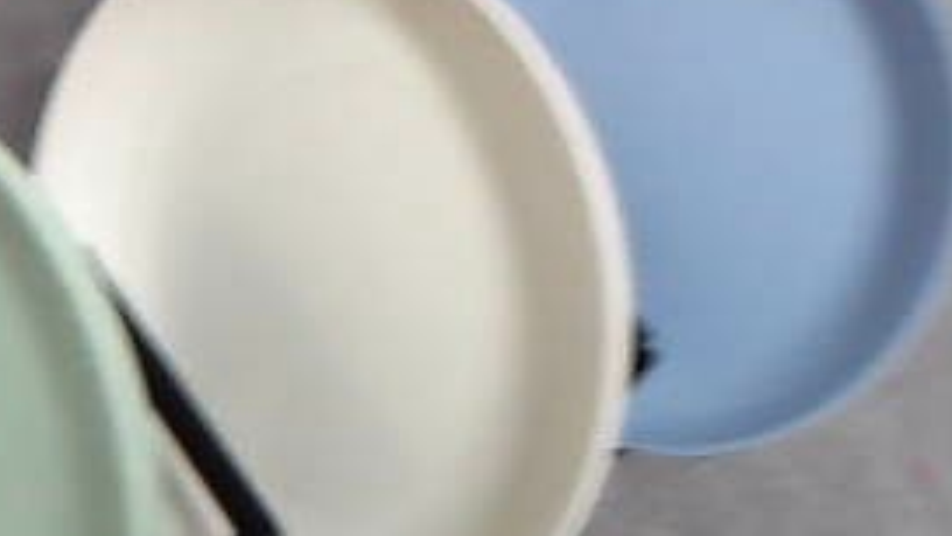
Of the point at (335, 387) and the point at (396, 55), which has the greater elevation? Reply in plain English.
The one that's higher is the point at (396, 55).
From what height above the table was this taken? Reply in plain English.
The camera is 447 mm above the table.
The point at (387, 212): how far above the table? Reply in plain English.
Measured up from the table, the point at (387, 212) is at 115 mm.
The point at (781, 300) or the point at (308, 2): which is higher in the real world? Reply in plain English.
The one that's higher is the point at (308, 2).
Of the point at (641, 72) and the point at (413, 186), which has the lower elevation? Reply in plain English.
The one that's lower is the point at (641, 72).
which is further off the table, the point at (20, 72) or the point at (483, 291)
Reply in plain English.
Of the point at (20, 72) and the point at (483, 291), the point at (483, 291) is higher.
